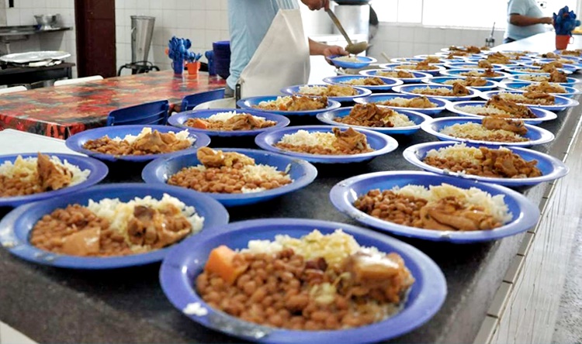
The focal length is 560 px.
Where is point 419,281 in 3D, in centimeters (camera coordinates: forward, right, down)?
(93, 21, 18)

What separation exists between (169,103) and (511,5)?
15.4 ft

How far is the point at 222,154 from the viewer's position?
1561 mm

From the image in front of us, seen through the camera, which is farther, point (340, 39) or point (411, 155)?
point (340, 39)

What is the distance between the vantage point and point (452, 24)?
7875 mm

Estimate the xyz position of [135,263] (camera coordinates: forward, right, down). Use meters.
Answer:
(0.94, -0.26, 0.16)

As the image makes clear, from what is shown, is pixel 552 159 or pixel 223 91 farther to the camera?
pixel 223 91

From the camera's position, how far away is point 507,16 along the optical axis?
6.67 metres

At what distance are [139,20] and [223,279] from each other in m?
6.74

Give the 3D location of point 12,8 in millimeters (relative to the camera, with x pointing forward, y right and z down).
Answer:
(8156, -4085, -2410)

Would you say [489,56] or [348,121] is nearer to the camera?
[348,121]

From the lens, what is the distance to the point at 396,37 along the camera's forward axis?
808cm

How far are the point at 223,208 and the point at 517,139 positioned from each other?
1.25 meters

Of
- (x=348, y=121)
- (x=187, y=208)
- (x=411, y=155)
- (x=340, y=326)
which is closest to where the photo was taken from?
(x=340, y=326)

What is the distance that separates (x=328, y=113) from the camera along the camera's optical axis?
7.48 ft

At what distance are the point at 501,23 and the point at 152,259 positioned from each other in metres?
7.70

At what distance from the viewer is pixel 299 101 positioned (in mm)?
2330

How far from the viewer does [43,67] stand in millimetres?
5148

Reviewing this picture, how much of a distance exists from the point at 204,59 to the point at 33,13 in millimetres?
3015

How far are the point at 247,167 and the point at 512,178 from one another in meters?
0.71

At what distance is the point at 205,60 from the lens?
7.27m

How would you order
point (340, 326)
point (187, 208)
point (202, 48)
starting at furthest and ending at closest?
point (202, 48)
point (187, 208)
point (340, 326)

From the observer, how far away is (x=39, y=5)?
26.9 feet
